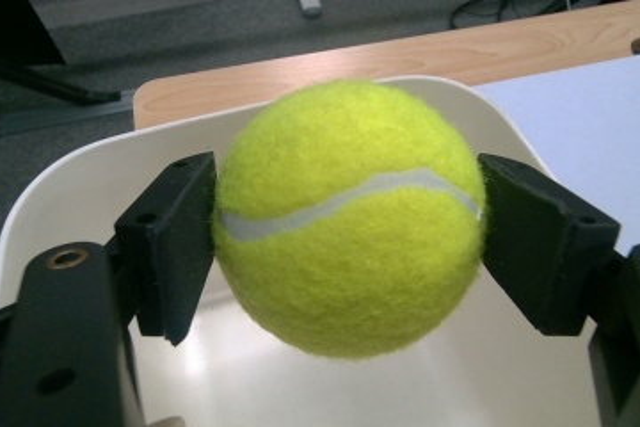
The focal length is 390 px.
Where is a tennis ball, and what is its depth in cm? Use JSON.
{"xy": [349, 191], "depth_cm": 6.3}
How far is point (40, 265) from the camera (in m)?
0.070
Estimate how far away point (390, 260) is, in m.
0.064
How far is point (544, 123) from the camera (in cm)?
34.1
